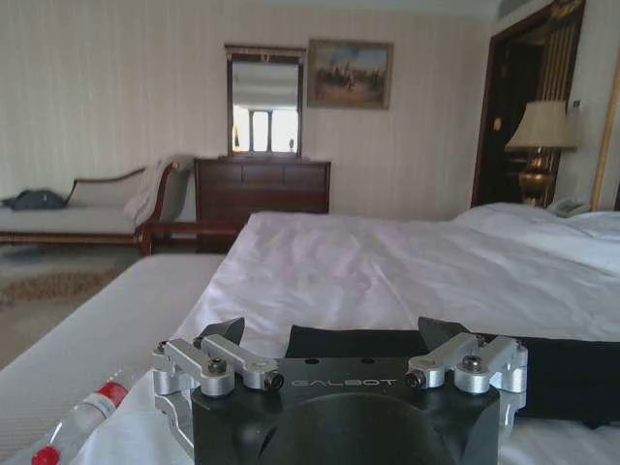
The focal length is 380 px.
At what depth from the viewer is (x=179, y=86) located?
350.6 centimetres

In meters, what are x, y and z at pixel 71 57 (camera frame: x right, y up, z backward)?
(-2.150, 1.605, -3.379)

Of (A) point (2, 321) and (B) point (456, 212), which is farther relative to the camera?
(B) point (456, 212)

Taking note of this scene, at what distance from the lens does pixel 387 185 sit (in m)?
3.869

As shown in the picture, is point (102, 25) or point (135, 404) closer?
point (135, 404)

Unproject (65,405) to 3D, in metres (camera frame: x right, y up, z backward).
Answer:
(-0.450, -0.306, -0.690)

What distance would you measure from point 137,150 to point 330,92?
6.272 ft

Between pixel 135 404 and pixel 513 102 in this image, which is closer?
pixel 135 404

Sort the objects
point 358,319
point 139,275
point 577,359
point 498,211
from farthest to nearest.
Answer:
point 498,211 → point 139,275 → point 358,319 → point 577,359

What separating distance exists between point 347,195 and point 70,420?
3.423 meters

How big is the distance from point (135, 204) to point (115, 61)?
4.532 ft

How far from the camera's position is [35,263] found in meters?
3.009

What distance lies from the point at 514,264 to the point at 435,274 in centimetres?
27.4

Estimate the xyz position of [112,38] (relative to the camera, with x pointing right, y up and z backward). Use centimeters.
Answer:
(-177.6, 177.6, -337.6)

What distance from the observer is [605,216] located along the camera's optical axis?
71.40 inches

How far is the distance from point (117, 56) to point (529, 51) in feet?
12.218

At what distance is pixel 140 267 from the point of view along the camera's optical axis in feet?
5.050

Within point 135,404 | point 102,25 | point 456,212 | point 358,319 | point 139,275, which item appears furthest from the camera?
point 456,212

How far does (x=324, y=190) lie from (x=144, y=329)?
249.0cm

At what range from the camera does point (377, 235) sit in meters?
1.428

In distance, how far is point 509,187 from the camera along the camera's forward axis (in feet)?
12.304

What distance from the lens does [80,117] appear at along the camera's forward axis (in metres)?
3.484

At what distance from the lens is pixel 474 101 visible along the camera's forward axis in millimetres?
3777
